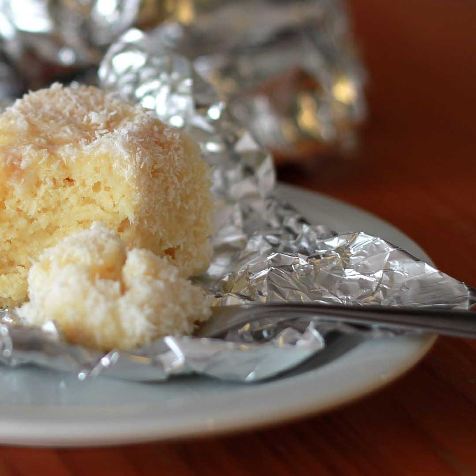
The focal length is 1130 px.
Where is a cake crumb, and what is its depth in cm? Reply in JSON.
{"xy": [110, 293], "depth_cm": 23.3}
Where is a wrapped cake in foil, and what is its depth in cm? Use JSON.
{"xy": [236, 266], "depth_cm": 28.4}
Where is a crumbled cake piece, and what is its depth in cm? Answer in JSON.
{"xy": [61, 192], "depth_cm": 26.2}
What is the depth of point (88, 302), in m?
0.232
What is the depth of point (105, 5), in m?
0.370
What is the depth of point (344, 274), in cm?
26.2
